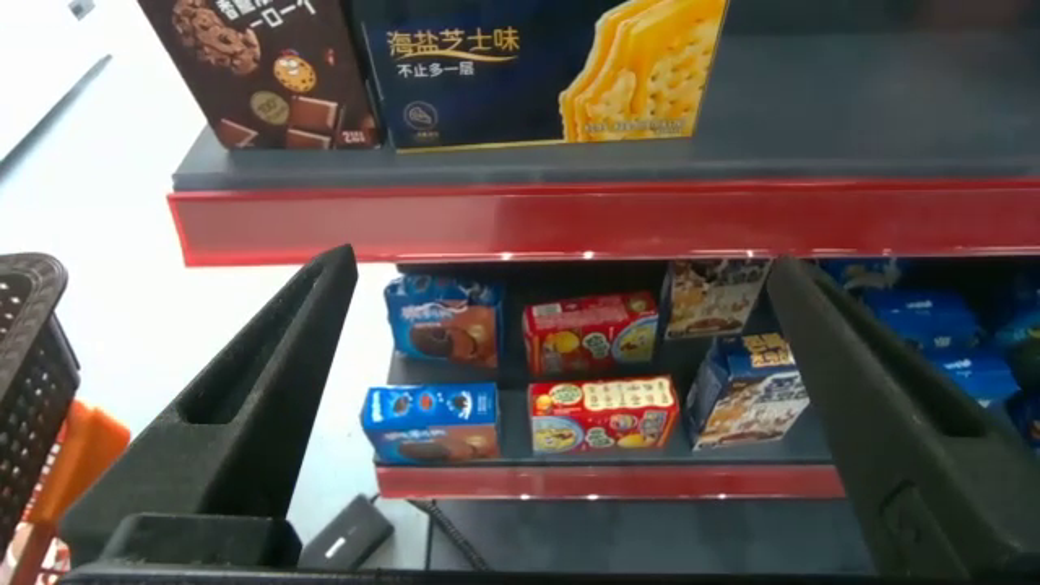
**Question:** How long does the blue box located at <428, 423> measure from end to end?
A. 17.6 cm
B. 12.3 cm
**Answer:** B

**Question:** Compute the depth of the brown cookie box located at <262, 51> in camera coordinates.
A. 21.9 cm
B. 9.6 cm
C. 14.5 cm
**Answer:** A

**Question:** From the camera, how far is the blue box located at <428, 423>?
A. 48.1 cm
B. 22.1 cm
**Answer:** A

